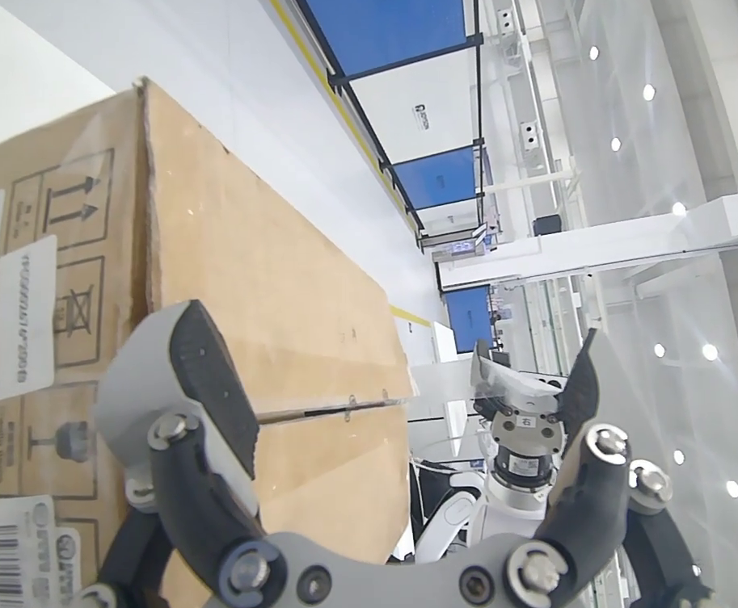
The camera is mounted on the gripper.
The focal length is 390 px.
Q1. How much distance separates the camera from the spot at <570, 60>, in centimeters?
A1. From the lens, the spot at <570, 60> is about 571.4 centimeters away.

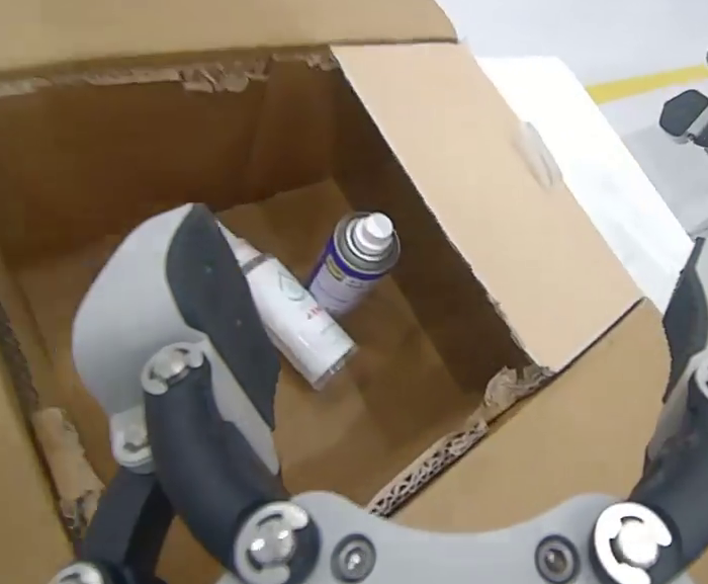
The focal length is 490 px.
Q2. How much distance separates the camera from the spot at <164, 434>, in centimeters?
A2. From the lens, the spot at <164, 434> is about 8.2 centimeters away.

